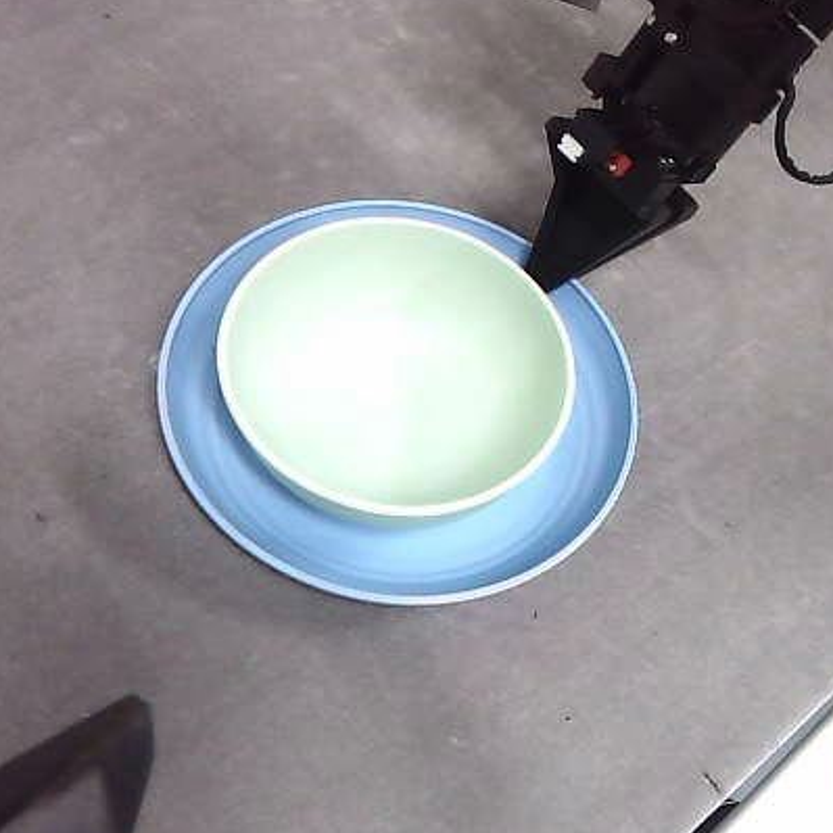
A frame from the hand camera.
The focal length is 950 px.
Prompt: Along the gripper's pointing direction, would the bowl @ column 397, row 362 lie beyond a 70 cm advance? Return a boolean.
Response: false

Prompt: Lateral shift needed to align the end effector with the bowl @ column 397, row 362? Give it in cm.
Response: left 5.0 cm

